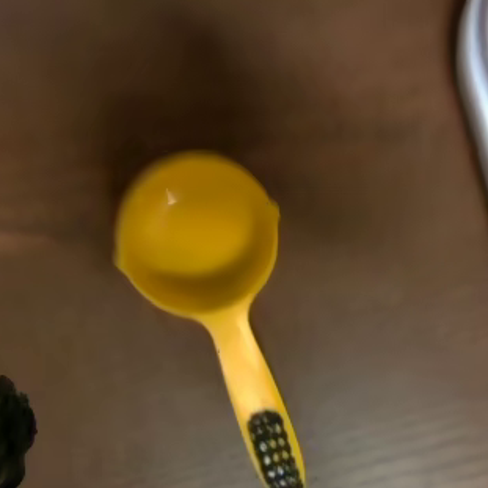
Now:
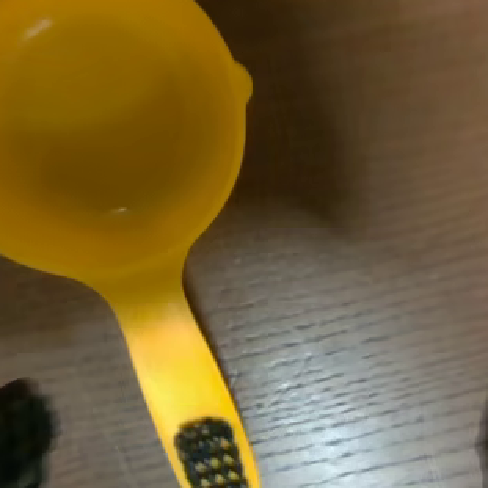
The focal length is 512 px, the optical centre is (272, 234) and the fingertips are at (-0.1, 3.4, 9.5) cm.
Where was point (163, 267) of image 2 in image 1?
[238, 308]
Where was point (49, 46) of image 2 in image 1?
[177, 203]
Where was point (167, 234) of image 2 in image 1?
[240, 288]
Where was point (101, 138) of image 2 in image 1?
[203, 247]
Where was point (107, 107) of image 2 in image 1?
[206, 230]
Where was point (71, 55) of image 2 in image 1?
[187, 206]
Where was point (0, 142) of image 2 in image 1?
[155, 251]
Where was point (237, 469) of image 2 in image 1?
[288, 450]
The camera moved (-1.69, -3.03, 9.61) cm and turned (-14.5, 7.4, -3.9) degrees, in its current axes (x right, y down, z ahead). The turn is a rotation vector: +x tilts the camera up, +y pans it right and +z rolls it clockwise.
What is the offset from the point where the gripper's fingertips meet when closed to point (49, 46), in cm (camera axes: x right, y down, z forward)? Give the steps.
Same point in image 1: (177, 203)
Lens distortion: small
With the camera's turn undone = (177, 203) rotated by (14.5, -7.4, 3.9) degrees = (107, 55)
Shift in x = 107 - 49 = 58 px
Pixels from centre = 107 - 272 = -165 px
Depth = (focal length * move right - pixels from centre * move ahead) / shift = (512 * (-1.69) - (-165) * 9.61) / 58 = (-865.28 - (-1585.65)) / 58 = 720.37 / 58 = 12.4 cm
Right of the camera = (x - centre x) * depth / focal length = (49 - 272) * 12.4 / 512 = -5.4 cm
Down from the camera = (y - centre y) * depth / focal length = (46 - 234) * 12.4 / 512 = -4.6 cm
From the fingertips = (right, down, depth) - fingertips = (-5.4, -4.6, 12.4) - (-0.1, 3.4, 9.5) = (-5.3, -8.0, 2.9) cm
If I closed now, would that point be between the fingertips? no
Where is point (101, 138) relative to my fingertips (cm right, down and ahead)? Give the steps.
Same point in image 1: (203, 247)
Lens distortion: small
With the camera's turn undone = (203, 247) rotated by (14.5, -7.4, 3.9) degrees = (135, 106)
Shift in x = 135 - 101 = 34 px
Pixels from centre = 135 - 272 = -137 px
Depth = (focal length * move right - pixels from centre * move ahead) / shift = (512 * (-1.69) - (-137) * 9.61) / 34 = (-865.28 - (-1316.57)) / 34 = 451.29 / 34 = 13.3 cm
Right of the camera = (x - centre x) * depth / focal length = (101 - 272) * 13.3 / 512 = -4.4 cm
Down from the camera = (y - centre y) * depth / focal length = (138 - 234) * 13.3 / 512 = -2.5 cm
From the fingertips = (right, down, depth) - fingertips = (-4.4, -2.5, 13.3) - (-0.1, 3.4, 9.5) = (-4.3, -5.9, 3.8) cm
If I closed now, would that point be between the fingertips? no
